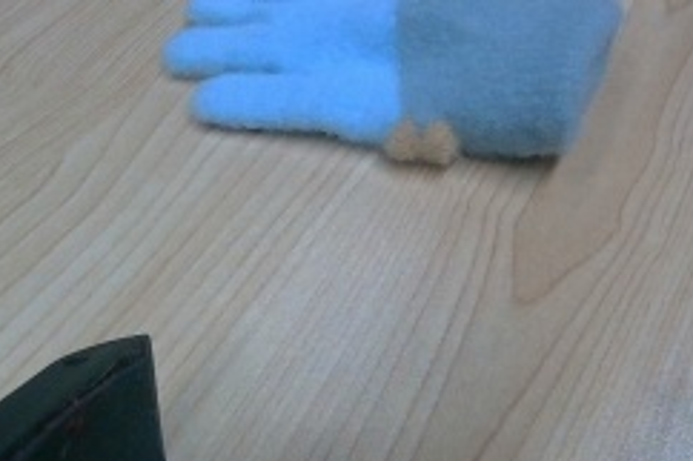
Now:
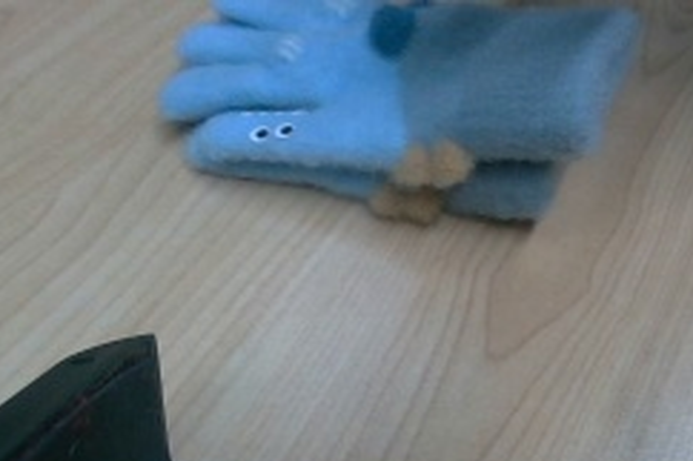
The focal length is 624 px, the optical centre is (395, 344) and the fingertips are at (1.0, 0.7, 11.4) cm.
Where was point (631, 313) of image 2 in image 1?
[665, 252]
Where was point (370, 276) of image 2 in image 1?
[390, 223]
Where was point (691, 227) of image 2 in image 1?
out of view
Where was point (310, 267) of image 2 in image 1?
[326, 217]
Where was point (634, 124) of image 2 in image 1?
[659, 61]
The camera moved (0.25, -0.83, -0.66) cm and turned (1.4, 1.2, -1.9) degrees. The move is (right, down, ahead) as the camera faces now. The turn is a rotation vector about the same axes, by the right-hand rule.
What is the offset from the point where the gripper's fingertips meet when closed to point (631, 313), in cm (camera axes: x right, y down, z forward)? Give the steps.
Same point in image 1: (665, 252)
Lens distortion: small
Without the rotation = (665, 252) rotated by (-1.4, -1.2, 1.9) degrees = (651, 277)
Disparity in y = 277 - 313 = -36 px
Pixels from centre = 277 - 344 = -67 px
Depth = (focal length * move down - pixels from centre * move ahead) / disparity = (624 * (-0.83) - (-67) * (-0.66)) / (-36) = (-517.92 - 44.22) / (-36) = -562.14 / (-36) = 15.6 cm
Right of the camera = (x - centre x) * depth / focal length = (631 - 395) * 15.6 / 624 = 5.9 cm
Down from the camera = (y - centre y) * depth / focal length = (313 - 344) * 15.6 / 624 = -0.8 cm
From the fingertips = (right, down, depth) - fingertips = (5.9, -0.8, 15.6) - (1.0, 0.7, 11.4) = (4.9, -1.5, 4.2) cm
Between the fingers? no
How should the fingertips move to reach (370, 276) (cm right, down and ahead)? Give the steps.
Same point in image 1: (390, 223)
Lens distortion: small
Without the rotation = (390, 223) rotated by (-1.4, -1.2, 1.9) degrees = (381, 238)
Disparity in y = 238 - 276 = -38 px
Pixels from centre = 238 - 344 = -106 px
Depth = (focal length * move down - pixels from centre * move ahead) / disparity = (624 * (-0.83) - (-106) * (-0.66)) / (-38) = (-517.92 - 69.96) / (-38) = -587.88 / (-38) = 15.5 cm
Right of the camera = (x - centre x) * depth / focal length = (370 - 395) * 15.5 / 624 = -0.6 cm
Down from the camera = (y - centre y) * depth / focal length = (276 - 344) * 15.5 / 624 = -1.7 cm
From the fingertips = (right, down, depth) - fingertips = (-0.6, -1.7, 15.5) - (1.0, 0.7, 11.4) = (-1.6, -2.4, 4.1) cm
Between the fingers? no
